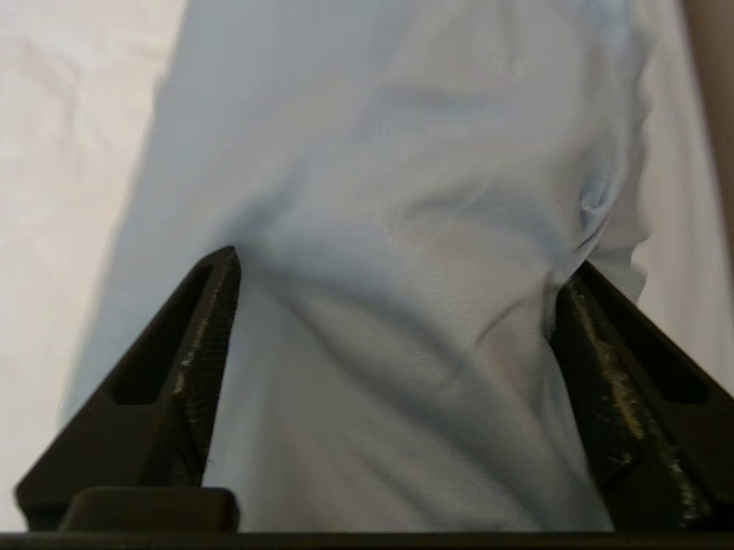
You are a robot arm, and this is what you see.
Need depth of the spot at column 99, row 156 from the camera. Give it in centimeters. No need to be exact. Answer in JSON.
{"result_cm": 43}

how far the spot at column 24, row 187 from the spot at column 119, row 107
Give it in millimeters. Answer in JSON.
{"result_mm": 110}

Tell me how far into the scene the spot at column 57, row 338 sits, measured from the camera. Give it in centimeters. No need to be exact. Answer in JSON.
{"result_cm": 37}

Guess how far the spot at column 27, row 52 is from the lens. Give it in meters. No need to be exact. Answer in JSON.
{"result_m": 0.47}

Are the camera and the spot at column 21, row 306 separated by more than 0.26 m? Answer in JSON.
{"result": true}

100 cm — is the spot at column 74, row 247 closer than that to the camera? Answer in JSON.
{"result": true}

